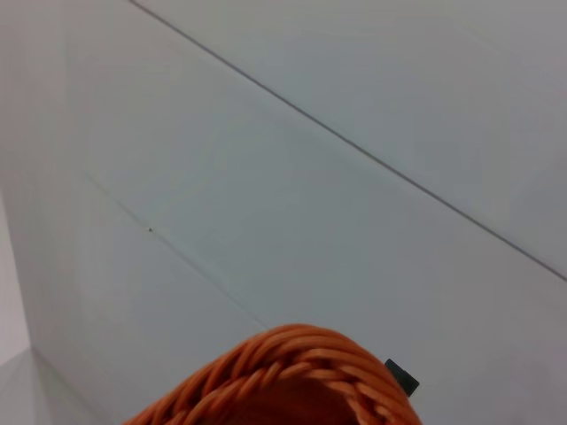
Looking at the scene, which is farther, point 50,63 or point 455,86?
point 50,63

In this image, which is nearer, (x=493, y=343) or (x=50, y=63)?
(x=493, y=343)

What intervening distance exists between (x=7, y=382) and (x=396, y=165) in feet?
3.886

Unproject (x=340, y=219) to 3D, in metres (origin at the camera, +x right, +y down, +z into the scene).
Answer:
(0.061, 0.006, 0.635)

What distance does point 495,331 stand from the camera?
574mm

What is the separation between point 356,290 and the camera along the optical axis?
66.2 centimetres

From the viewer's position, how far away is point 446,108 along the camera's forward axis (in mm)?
514

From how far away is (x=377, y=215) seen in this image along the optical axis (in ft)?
1.980

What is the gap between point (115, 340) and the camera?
3.451 feet

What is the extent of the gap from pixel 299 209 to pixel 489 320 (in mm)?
250

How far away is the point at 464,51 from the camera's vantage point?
19.12 inches

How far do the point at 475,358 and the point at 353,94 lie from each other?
0.320m

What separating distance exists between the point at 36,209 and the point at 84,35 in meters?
0.412

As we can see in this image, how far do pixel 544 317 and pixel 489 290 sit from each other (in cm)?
5.6

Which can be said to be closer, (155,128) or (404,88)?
(404,88)

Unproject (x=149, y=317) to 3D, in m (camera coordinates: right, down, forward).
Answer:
(-0.247, 0.183, 0.950)

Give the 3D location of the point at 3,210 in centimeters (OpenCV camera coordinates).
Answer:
(-59.9, -0.7, 113.4)

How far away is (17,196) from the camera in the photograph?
1.067 metres

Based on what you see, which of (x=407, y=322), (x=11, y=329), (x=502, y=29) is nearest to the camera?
(x=502, y=29)

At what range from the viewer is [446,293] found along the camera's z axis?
58.8 centimetres

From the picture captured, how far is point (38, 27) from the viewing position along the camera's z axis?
2.703ft

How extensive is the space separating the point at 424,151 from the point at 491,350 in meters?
0.229

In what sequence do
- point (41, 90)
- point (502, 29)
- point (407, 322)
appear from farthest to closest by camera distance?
point (41, 90), point (407, 322), point (502, 29)
